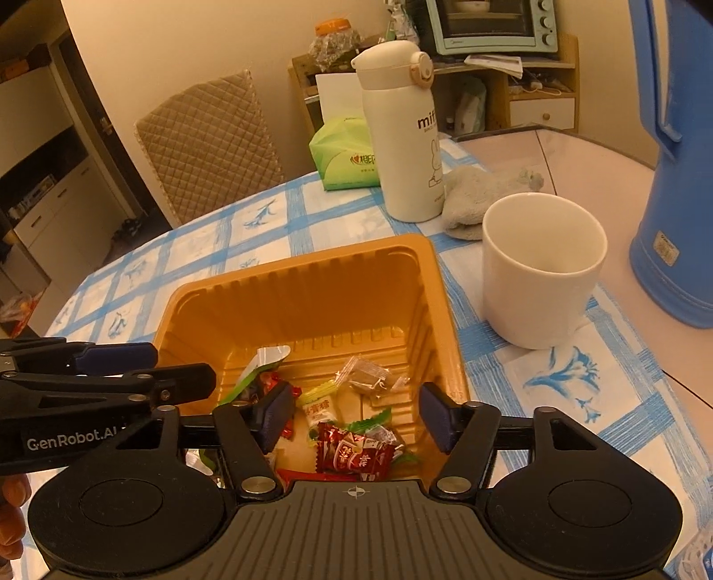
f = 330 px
(1) Range to point (573, 99)?
[A] 134.8 centimetres
[B] 239.2 centimetres
[C] 75.9 centimetres
Solution: [C]
(2) Find the distance between point (292, 119) and the camera.
[A] 59.7 centimetres
[B] 108.2 centimetres
Solution: [B]
(3) Going by depth from the camera, is point (235, 333) the nearer one relative to point (103, 212)?
[A] No
[B] Yes
Solution: [B]
(4) Let me know the depth of point (397, 89).
[A] 24.0 centimetres
[B] 11.5 centimetres
Solution: [A]
(5) Distance of point (573, 99) relative to point (556, 337)?
[A] 107.4 centimetres
[B] 62.5 centimetres
Solution: [A]
